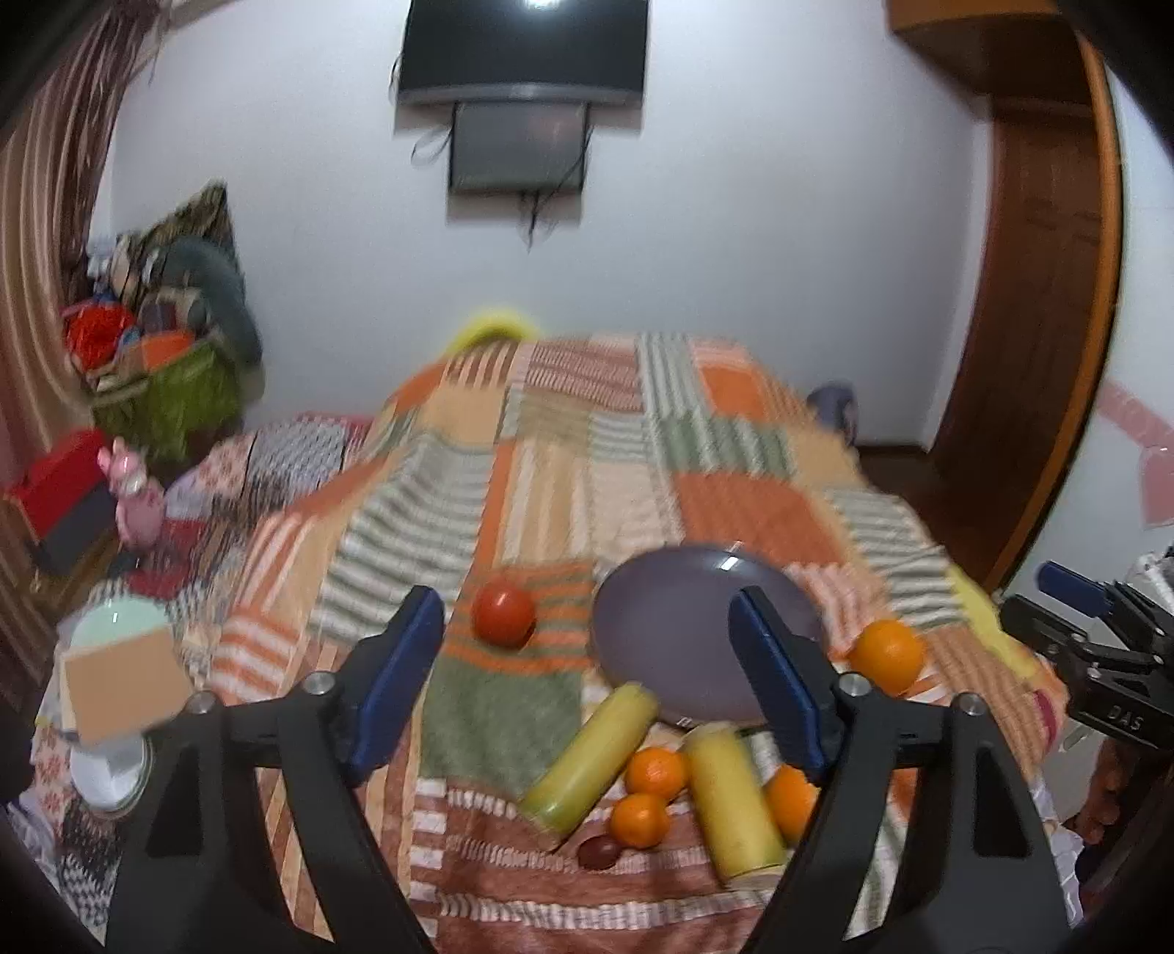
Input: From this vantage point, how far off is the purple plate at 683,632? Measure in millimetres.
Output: 339
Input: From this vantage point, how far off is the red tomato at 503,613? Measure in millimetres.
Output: 316
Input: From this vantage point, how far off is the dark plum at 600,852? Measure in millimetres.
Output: 171
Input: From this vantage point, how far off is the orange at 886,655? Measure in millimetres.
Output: 260
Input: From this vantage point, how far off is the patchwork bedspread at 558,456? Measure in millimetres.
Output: 528
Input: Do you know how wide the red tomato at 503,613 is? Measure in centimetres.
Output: 4.9
